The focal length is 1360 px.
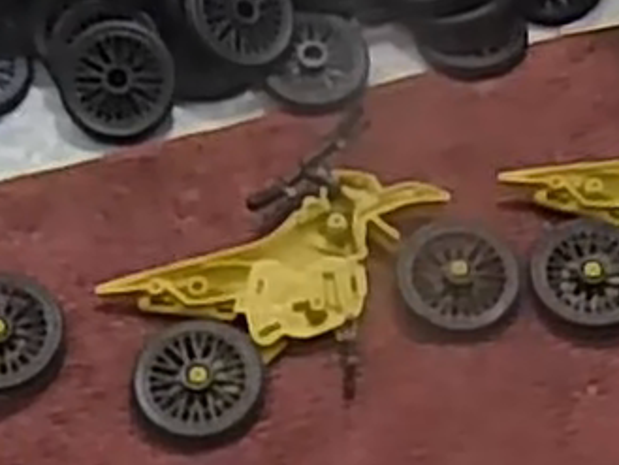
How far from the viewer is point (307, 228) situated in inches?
16.62

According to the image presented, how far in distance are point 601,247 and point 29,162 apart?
18.7 cm

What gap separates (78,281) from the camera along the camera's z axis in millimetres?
414

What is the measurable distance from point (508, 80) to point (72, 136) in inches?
5.85

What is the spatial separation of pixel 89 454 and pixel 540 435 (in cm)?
12.9

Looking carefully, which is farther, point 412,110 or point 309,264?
point 412,110

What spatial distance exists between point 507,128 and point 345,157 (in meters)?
0.06

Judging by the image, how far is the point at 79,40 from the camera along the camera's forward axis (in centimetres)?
45.8

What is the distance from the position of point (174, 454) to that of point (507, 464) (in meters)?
0.10

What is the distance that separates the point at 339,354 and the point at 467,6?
14.3cm

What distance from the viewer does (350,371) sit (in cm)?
40.0

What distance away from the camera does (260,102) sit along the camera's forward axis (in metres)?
0.47

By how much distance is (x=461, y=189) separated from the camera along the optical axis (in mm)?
438

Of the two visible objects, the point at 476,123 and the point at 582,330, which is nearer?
the point at 582,330

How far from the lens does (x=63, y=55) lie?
0.46m

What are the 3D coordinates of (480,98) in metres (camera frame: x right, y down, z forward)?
(0.058, -0.045, 0.462)

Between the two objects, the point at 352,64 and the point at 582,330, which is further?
the point at 352,64

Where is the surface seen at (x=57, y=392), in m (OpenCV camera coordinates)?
(-0.073, 0.046, 0.394)

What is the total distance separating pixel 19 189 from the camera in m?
0.44

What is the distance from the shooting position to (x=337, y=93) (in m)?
0.46

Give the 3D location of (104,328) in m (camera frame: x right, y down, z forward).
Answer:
(-0.061, 0.029, 0.405)
